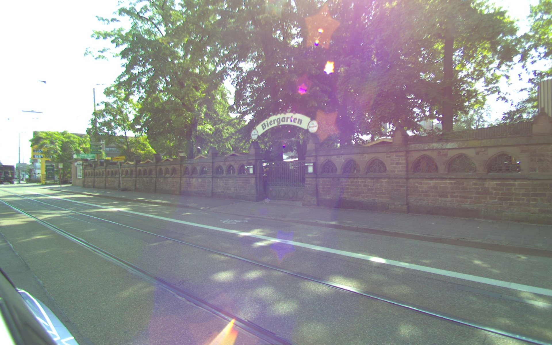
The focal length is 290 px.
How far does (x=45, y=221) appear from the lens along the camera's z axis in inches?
382

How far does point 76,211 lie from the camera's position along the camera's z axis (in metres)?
12.5

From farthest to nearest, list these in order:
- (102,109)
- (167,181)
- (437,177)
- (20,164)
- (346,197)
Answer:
1. (20,164)
2. (102,109)
3. (167,181)
4. (346,197)
5. (437,177)

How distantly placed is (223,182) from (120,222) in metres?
6.86

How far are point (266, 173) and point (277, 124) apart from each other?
2778mm

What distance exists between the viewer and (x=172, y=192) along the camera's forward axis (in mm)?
19409

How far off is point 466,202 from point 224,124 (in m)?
22.1

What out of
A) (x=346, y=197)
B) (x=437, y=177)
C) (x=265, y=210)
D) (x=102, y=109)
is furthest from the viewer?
(x=102, y=109)

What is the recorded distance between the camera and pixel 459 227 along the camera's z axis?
23.3 feet

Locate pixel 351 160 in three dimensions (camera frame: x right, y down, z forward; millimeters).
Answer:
(3033, -412, 10922)

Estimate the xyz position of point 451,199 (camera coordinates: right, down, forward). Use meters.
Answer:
(5.31, 0.82, 8.46)

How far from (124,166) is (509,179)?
85.4 ft

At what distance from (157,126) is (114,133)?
883 cm

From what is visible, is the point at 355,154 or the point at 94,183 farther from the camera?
the point at 94,183

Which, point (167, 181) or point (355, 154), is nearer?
point (355, 154)

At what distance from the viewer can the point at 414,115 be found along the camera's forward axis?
1668 centimetres

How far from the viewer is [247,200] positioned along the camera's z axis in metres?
14.2

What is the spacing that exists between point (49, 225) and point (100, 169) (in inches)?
906

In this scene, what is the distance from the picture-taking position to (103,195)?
2259 centimetres

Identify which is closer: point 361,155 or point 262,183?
point 361,155

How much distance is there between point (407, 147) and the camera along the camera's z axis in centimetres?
928

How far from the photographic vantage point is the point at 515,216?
24.7ft

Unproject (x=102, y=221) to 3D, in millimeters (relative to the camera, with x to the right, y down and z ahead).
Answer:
(-5565, 1607, 9410)
